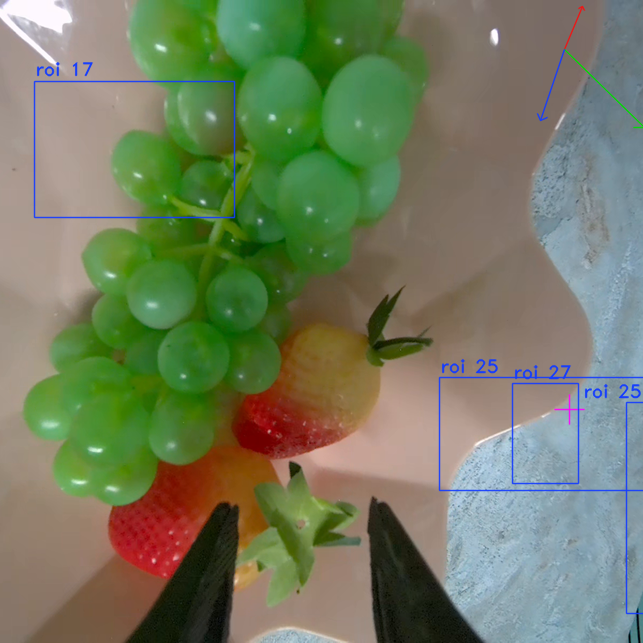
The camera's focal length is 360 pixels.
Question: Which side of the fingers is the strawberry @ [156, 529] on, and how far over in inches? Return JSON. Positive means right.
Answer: {"right_in": -1.7}

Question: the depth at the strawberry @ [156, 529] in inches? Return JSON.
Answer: {"value_in": 4.2}

